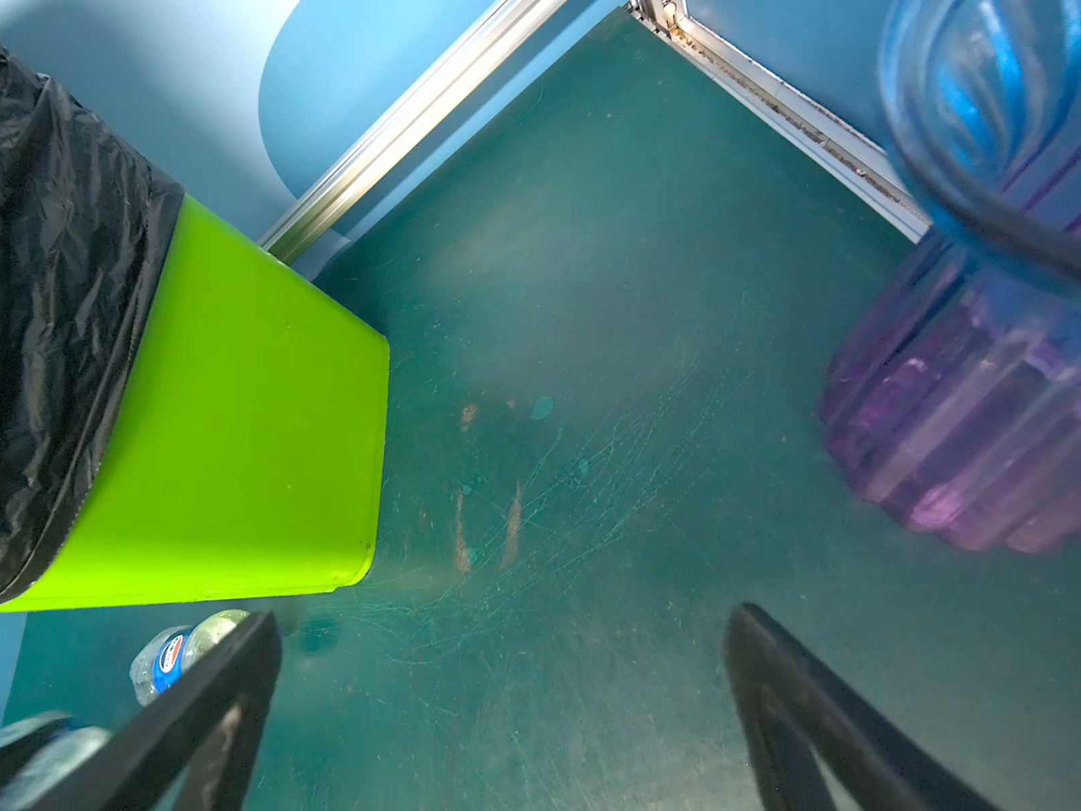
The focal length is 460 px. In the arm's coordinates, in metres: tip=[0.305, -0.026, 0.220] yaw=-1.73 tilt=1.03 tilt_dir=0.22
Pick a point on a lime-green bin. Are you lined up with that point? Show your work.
Lime-green bin: at (234, 499)
Going straight down, the gripper lands at: (678, 622)
Error right in the picture: about -0.225 m
Error up in the picture: about 0.065 m
Picture right, in the arm's axes = (cos(yaw), sin(yaw)) = (cos(-1.73), sin(-1.73)) = (-0.159, -0.987)
Picture up, in the arm's axes = (-sin(yaw), cos(yaw)) = (0.987, -0.159)
Move = error right * picture right + error up * picture up = -0.225 * (-0.159, -0.987) + 0.065 * (0.987, -0.159) = (0.100, 0.212) m
Target = tip + move = (0.305, -0.026) + (0.100, 0.212) = (0.405, 0.186) m
Distance to move = sqrt(0.100^2 + 0.212^2) = 0.234 m
Lined up (within 0.02 m)? 0.234 >= 0.02, so no
